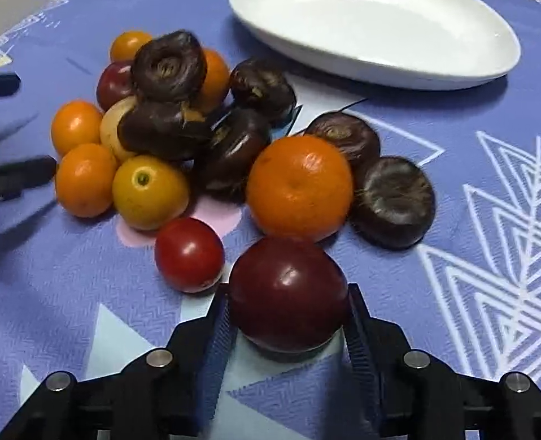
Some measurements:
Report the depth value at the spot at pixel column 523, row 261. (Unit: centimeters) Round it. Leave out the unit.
14
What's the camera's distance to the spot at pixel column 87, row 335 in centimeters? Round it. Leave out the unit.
13
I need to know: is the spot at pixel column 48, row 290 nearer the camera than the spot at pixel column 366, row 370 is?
No.
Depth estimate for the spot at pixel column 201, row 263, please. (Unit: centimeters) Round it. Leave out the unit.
13
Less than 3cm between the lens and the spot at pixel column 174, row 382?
No.
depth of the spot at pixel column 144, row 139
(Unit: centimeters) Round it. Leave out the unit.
14
